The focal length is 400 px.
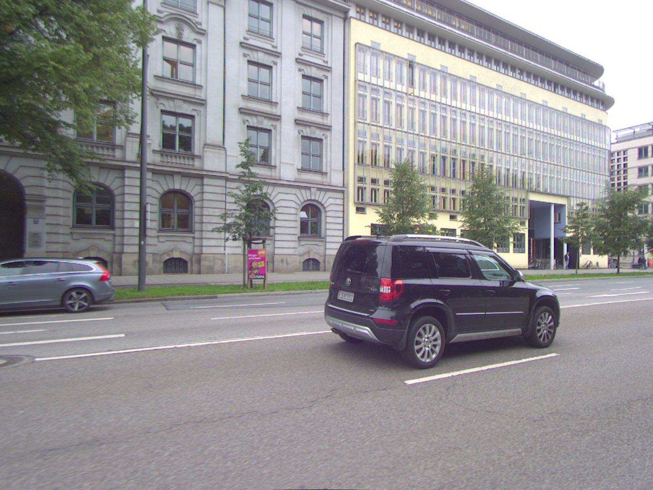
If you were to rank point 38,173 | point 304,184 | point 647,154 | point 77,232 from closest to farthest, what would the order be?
point 38,173 < point 77,232 < point 304,184 < point 647,154

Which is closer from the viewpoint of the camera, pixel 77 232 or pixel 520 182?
pixel 77 232

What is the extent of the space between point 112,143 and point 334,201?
575 inches

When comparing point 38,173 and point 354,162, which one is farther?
point 354,162

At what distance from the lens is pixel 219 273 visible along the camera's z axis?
21921 millimetres

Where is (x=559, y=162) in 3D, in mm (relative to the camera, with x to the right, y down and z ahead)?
(25443, -8673, 44134)

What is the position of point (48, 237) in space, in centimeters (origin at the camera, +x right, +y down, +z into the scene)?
(-1401, -38, 2014)

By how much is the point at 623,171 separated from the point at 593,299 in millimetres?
74960

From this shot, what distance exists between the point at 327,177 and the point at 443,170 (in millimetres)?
11746

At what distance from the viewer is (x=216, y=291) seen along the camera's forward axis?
14.9 m

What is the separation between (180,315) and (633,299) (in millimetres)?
12161

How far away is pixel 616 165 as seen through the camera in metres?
71.7

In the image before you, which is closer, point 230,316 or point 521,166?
point 230,316

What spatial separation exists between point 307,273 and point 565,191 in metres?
48.1

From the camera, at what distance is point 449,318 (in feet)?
18.2

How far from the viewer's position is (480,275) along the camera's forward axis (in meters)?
5.72

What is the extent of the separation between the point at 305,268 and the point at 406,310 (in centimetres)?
138

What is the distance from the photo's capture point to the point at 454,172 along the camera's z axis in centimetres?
3591

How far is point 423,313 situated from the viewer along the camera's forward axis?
16.9 ft

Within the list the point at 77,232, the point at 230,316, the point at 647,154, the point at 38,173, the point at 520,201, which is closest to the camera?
the point at 230,316

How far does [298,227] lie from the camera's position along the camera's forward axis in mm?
28196

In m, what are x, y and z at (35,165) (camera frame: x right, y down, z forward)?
(-14.31, -3.75, 19.62)

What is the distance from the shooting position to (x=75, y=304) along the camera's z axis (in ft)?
37.8
